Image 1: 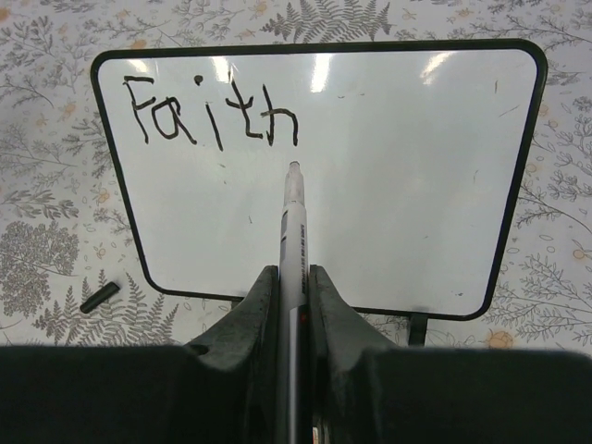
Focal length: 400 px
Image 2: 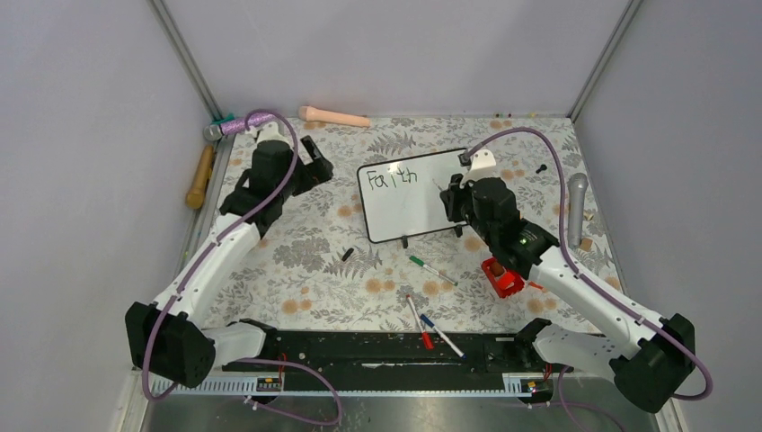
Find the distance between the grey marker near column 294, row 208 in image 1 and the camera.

0.158 m

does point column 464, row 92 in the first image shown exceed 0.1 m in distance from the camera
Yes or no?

yes

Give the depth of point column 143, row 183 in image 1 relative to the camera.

0.317 m

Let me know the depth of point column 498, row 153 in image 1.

0.260 m

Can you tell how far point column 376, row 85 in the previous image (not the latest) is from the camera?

0.256 m

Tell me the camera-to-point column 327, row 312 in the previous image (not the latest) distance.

0.097 m

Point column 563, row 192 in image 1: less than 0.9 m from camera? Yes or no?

yes

